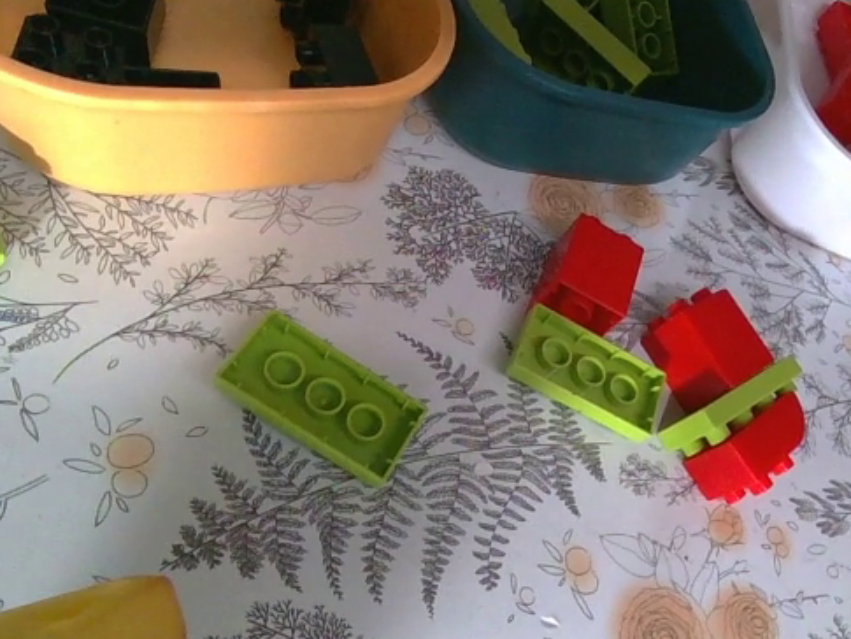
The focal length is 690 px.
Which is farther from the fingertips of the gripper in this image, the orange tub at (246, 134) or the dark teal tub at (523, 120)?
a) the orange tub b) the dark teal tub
b
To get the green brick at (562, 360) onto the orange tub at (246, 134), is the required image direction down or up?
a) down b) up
b
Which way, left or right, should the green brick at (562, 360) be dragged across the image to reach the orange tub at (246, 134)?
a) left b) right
a
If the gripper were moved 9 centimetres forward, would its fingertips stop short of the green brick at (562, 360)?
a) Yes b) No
a
